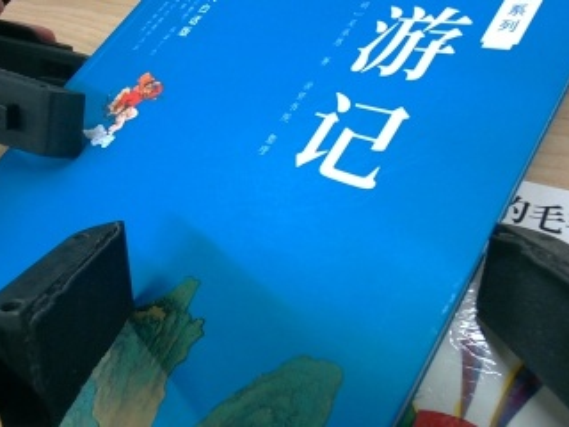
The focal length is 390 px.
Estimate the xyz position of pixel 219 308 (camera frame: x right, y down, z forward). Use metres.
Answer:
(-0.014, 0.021, 0.084)

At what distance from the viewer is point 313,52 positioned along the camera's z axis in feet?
0.376

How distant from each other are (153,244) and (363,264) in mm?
50

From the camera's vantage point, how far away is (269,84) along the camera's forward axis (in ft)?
0.377

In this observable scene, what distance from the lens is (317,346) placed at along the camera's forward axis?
0.241 feet

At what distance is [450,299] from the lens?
6.7 cm

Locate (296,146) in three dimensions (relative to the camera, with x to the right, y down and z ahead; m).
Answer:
(0.003, -0.017, 0.100)

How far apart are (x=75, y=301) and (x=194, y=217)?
4.0 centimetres

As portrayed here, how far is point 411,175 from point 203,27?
104mm

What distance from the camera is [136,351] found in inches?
3.10

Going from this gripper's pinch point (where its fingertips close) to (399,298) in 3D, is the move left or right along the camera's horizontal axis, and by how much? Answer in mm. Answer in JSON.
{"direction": "right", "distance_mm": 17}

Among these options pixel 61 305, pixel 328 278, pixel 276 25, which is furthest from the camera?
pixel 276 25

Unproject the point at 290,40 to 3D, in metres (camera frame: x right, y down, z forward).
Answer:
(0.002, -0.055, 0.122)

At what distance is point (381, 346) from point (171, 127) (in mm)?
83

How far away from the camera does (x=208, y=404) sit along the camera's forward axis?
0.070 meters

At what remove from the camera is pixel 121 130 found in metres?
0.131

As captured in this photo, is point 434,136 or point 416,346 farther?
point 434,136

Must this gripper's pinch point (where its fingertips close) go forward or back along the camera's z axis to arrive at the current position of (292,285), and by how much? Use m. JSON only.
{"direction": "back", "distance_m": 0.031}

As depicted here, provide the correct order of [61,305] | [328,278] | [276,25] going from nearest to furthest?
1. [61,305]
2. [328,278]
3. [276,25]

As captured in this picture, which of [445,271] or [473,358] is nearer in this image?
[445,271]

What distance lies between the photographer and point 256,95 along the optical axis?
0.376 ft

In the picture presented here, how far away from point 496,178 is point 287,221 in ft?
0.144

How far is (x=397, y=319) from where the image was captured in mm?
71

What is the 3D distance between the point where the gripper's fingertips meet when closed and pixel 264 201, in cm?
2.2

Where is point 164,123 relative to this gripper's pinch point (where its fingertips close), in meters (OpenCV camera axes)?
(-0.042, -0.035, 0.007)

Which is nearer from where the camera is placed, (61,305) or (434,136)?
(61,305)

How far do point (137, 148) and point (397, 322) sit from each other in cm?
8.7
